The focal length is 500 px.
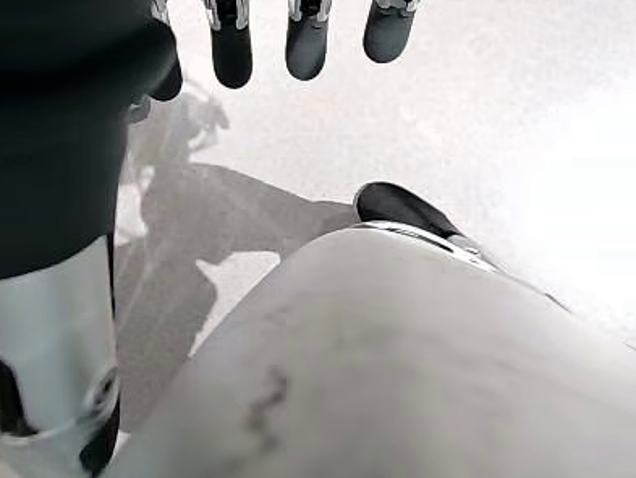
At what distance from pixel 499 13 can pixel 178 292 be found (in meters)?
0.536

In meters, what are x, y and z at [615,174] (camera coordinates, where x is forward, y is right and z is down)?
(0.547, 0.312, -0.070)

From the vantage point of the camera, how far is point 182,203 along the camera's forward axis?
2.230ft

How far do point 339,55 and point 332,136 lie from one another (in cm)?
10.0

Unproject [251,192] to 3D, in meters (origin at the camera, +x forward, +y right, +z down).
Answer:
(0.653, -0.089, -0.062)

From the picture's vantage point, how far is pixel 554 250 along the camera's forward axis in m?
0.576

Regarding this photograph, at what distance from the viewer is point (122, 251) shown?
71.3cm

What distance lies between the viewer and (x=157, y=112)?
2.194 feet

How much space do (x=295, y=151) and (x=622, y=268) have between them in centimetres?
38.4

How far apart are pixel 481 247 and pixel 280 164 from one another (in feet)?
0.857

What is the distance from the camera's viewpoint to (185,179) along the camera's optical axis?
67.4 cm

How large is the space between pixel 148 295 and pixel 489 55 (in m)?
0.545

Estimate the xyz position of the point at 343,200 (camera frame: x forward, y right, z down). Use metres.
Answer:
(0.625, 0.032, -0.048)

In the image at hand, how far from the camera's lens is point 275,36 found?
614mm

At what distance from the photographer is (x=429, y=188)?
1.958 feet

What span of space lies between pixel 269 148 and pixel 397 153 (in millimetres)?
164

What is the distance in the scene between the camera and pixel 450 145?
0.582m

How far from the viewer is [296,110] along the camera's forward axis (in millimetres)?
621
